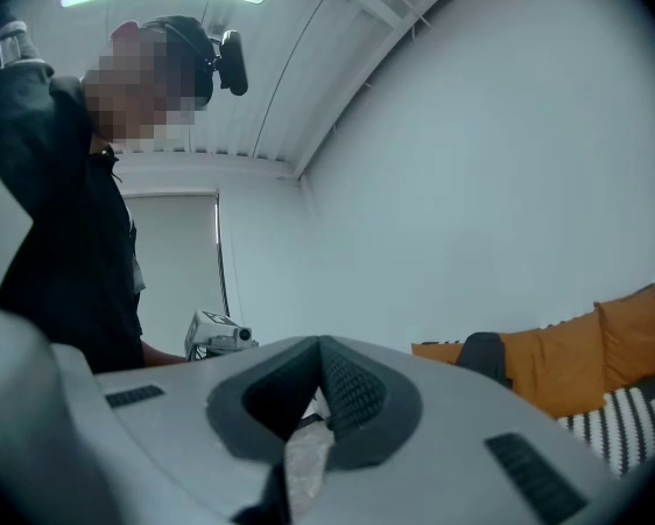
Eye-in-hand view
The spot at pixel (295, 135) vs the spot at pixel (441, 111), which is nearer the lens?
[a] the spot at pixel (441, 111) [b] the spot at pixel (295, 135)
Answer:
a
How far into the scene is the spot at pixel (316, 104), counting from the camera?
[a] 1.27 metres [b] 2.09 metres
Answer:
a
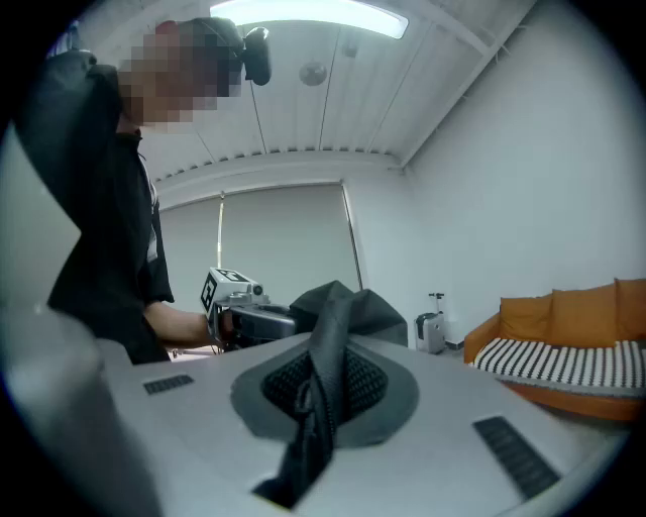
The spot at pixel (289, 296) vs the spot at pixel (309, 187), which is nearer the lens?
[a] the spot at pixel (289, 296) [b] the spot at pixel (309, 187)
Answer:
a
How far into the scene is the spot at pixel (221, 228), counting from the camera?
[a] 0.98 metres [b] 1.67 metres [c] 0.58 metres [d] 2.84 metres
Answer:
b
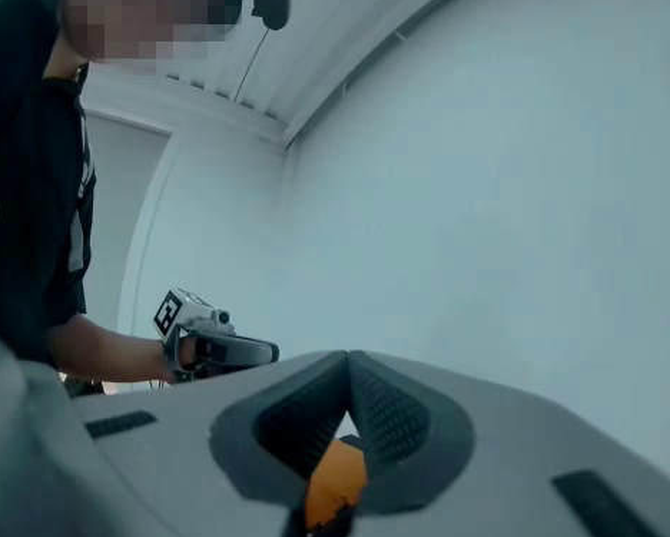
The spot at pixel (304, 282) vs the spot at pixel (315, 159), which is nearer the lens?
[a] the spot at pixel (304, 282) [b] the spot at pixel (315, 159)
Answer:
a
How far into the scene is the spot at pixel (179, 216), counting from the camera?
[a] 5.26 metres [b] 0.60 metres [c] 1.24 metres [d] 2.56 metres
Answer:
c
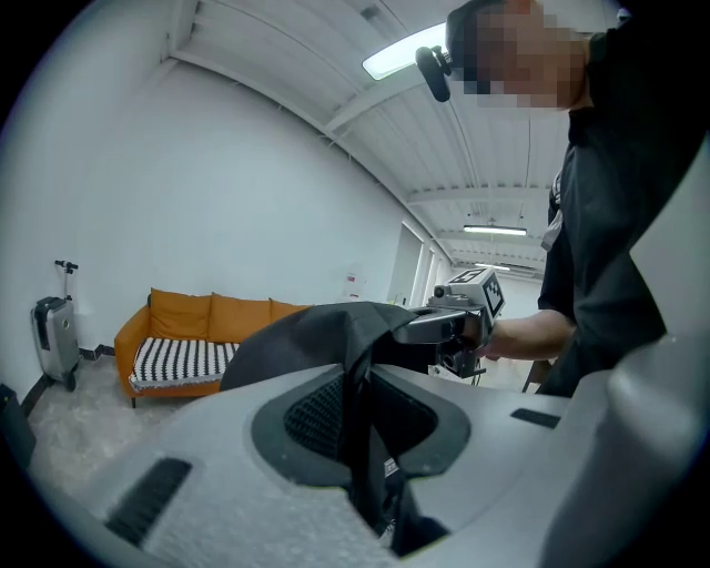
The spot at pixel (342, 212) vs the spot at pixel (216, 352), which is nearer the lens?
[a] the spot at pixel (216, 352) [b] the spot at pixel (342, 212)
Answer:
a
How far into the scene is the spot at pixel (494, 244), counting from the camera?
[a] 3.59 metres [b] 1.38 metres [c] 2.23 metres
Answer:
a
